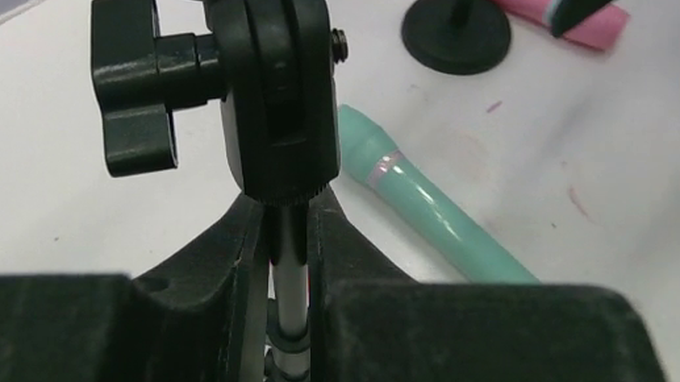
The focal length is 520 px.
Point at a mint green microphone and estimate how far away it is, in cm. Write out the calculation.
Position in the image: (372, 160)
Endpoints: (409, 224), (441, 192)
Size in the image = √((441 - 409)² + (224 - 192)²) = 45 px
Physical size ≈ 3.3 cm
Distance = focal length × physical size / size in the image = 520 × 3.3 / 45 = 38.1 cm
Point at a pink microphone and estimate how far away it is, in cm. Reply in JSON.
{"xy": [530, 0], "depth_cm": 51.1}
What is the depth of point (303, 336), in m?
0.135
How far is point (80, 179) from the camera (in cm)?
43.7
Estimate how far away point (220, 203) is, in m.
0.420
